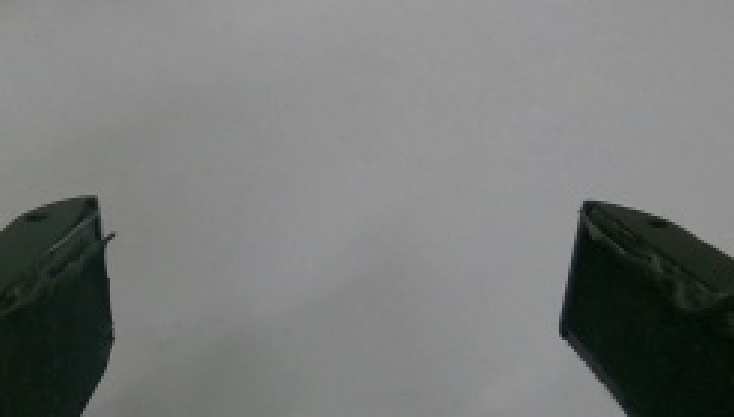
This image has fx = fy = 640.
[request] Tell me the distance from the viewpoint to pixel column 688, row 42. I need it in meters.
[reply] 0.242 m
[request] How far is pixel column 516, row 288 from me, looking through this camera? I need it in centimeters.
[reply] 16.5 cm
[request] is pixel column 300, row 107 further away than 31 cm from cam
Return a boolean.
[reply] false
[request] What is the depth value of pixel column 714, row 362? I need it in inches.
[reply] 3.0 in
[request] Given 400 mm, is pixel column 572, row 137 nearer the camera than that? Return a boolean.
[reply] true
